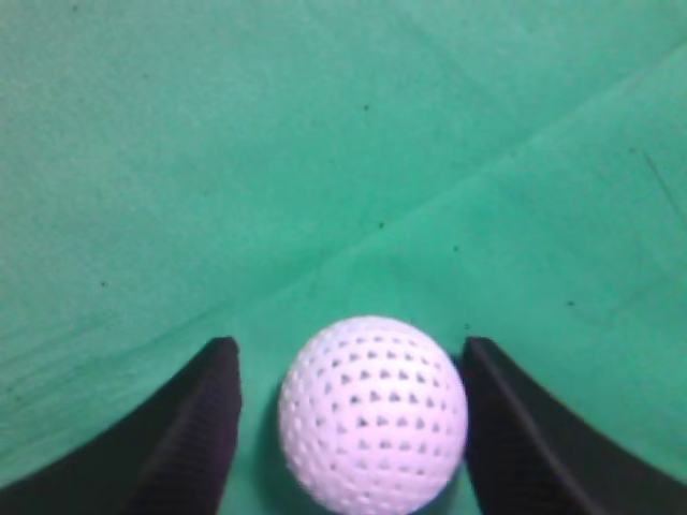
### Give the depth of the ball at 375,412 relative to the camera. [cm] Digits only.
9.8

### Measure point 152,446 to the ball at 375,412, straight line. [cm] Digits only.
4.0

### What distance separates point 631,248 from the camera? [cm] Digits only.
13.9

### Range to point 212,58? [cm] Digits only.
13.1

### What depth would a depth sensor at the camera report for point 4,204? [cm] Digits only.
13.5

